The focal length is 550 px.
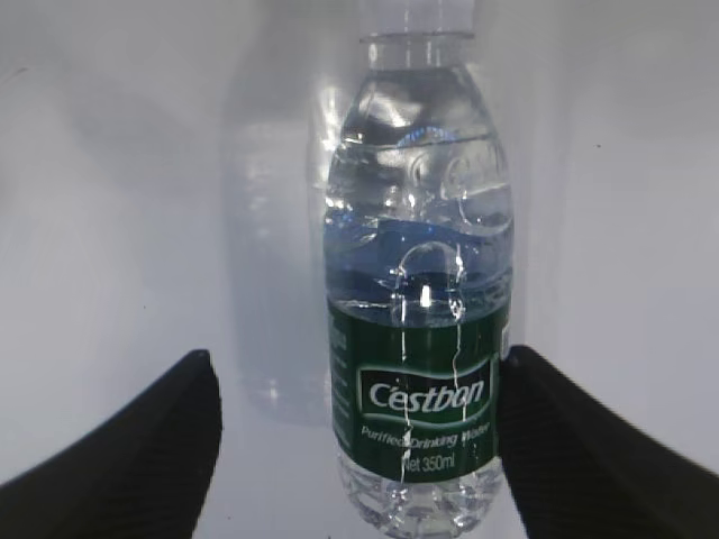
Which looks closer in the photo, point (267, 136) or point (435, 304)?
point (435, 304)

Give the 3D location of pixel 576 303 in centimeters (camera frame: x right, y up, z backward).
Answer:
(8.6, -2.2, -22.3)

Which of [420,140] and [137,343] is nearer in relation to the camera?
[420,140]

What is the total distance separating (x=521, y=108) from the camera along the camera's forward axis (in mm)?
197

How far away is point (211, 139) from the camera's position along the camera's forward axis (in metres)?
0.196

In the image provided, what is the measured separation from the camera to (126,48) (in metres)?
0.184

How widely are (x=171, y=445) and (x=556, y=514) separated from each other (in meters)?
0.064

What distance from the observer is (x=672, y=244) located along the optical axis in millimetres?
216

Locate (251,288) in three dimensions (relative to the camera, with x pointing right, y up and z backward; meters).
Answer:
(-0.043, -0.015, -0.215)

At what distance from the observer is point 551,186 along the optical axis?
20.7 centimetres

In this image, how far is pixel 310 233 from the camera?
0.208 meters

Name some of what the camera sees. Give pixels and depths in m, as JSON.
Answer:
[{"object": "bottle", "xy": [416, 336], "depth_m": 0.159}]

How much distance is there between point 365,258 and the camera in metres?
0.155

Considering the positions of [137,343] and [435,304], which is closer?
[435,304]

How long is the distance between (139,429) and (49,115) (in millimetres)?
148

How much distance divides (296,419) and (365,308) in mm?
100

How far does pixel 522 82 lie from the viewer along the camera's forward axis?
0.636 feet

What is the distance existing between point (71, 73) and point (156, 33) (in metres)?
0.032
